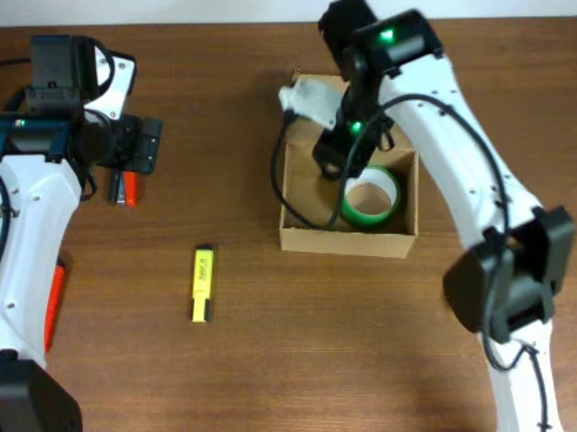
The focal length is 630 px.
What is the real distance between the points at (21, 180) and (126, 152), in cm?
22.3
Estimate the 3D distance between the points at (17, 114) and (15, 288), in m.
0.173
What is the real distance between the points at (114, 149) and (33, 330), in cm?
30.9
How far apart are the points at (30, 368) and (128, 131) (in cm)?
36.2
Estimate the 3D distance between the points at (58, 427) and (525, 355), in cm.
41.7
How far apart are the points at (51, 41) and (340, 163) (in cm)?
34.4
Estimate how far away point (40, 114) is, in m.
0.544
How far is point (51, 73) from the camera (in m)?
0.583
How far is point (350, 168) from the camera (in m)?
0.765
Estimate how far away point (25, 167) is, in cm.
51.1
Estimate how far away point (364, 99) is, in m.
0.670
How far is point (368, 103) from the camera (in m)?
0.669
